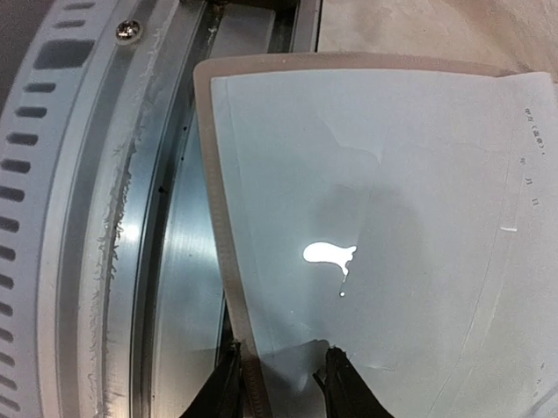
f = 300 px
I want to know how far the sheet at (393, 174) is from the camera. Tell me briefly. About 4.1 inches.
